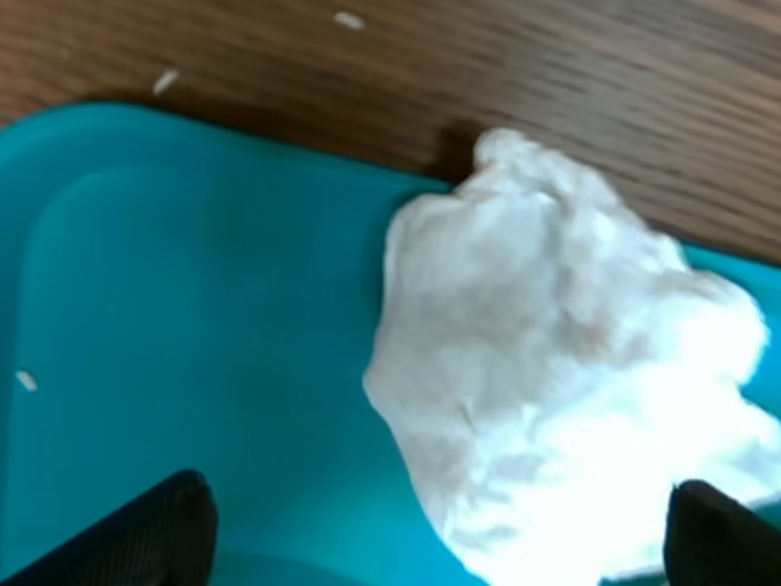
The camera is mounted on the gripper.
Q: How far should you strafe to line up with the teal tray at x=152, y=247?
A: Left 7.2cm.
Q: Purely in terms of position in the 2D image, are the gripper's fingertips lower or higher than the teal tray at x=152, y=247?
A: Lower.
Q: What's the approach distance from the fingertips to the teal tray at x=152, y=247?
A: Approx. 7.7cm.
